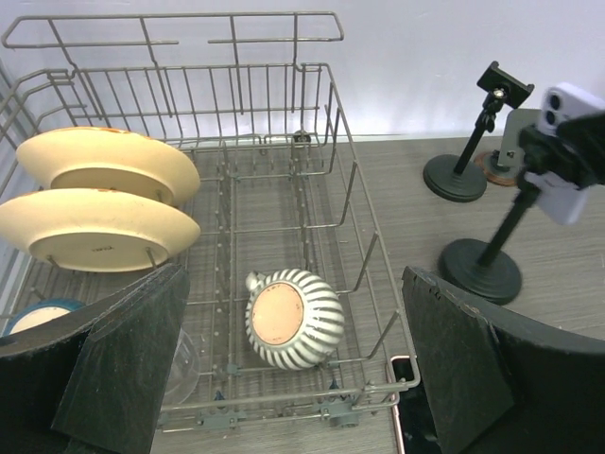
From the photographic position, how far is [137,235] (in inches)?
14.28

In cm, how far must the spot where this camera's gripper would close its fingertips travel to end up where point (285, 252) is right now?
40.5

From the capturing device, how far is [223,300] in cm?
48.8

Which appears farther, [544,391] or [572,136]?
[572,136]

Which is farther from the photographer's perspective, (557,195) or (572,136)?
(557,195)

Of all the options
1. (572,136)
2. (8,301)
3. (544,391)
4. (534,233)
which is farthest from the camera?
(534,233)

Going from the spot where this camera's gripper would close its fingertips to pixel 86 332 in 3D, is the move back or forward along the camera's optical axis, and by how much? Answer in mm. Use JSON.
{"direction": "back", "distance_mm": 69}

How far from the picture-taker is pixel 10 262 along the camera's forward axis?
0.510 m

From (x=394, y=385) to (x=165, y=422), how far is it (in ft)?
0.804

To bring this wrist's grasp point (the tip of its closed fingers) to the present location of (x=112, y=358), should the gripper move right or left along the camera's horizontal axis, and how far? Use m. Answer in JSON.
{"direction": "left", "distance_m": 0.043}

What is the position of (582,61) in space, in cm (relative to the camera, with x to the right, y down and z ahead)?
(53.2, -32.0, 69.9)

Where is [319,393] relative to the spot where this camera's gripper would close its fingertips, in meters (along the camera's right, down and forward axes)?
(0.015, 0.106, 0.129)

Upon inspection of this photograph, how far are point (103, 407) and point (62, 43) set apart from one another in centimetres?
59.4

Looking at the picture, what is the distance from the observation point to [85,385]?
7.8cm

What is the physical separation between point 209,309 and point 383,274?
0.248 meters

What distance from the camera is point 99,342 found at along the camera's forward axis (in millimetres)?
83

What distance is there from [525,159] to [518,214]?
0.072 m

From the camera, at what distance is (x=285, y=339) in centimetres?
34.4

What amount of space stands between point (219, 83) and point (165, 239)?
12.91 inches

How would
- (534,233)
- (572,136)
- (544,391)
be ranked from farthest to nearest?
(534,233) → (572,136) → (544,391)

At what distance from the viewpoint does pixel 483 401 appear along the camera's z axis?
0.283 ft

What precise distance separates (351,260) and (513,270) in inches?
8.80

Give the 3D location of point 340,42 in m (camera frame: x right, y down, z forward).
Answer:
(0.062, -0.308, 0.609)

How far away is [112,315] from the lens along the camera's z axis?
92 mm

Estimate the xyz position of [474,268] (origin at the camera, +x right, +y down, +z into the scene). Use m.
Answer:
(0.233, 0.053, 0.505)

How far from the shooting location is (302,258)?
0.549 meters

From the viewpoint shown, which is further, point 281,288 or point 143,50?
point 143,50
